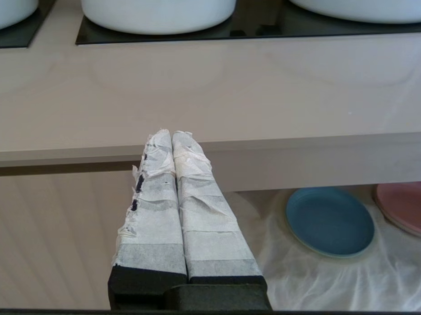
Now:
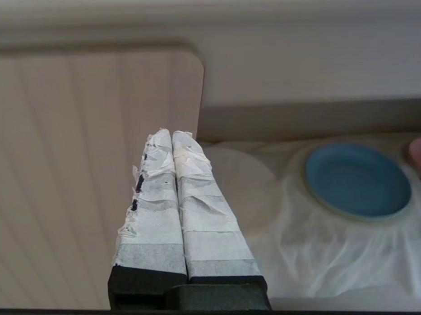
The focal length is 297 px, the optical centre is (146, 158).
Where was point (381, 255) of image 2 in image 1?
[347, 287]
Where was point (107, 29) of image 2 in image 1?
[118, 160]
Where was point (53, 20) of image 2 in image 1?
[81, 157]
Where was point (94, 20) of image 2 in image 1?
[109, 157]
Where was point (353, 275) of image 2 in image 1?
[325, 303]
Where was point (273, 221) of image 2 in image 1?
[256, 258]
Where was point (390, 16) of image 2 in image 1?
[320, 148]
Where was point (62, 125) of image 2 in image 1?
[84, 214]
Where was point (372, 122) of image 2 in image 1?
hidden
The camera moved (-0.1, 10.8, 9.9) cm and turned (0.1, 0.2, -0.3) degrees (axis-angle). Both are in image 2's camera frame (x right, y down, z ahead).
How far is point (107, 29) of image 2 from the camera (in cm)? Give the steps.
In image 1: (118, 160)
Lens distortion: small
Without the rotation = (118, 160) rotated by (-0.1, -0.2, 0.3) degrees = (117, 160)
Shift in y = 160 - 29 = 131 px
Pixels from centre = 160 - 158 = 2 px
Depth = (focal length * move down - pixels from centre * move ahead) / shift = (297 * 10.8 - 2 * 9.9) / 131 = (3207.6 - 19.8) / 131 = 3187.8 / 131 = 24.3 cm
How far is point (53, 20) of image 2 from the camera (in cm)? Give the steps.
In image 1: (81, 157)
Lens distortion: small
Without the rotation = (81, 157) rotated by (-0.1, -0.2, 0.3) degrees = (80, 157)
Shift in y = 157 - 20 = 137 px
Pixels from centre = 157 - 158 = -1 px
Depth = (focal length * move down - pixels from centre * move ahead) / shift = (297 * 10.8 - (-1) * 9.9) / 137 = (3207.6 - (-9.9)) / 137 = 3217.5 / 137 = 23.5 cm
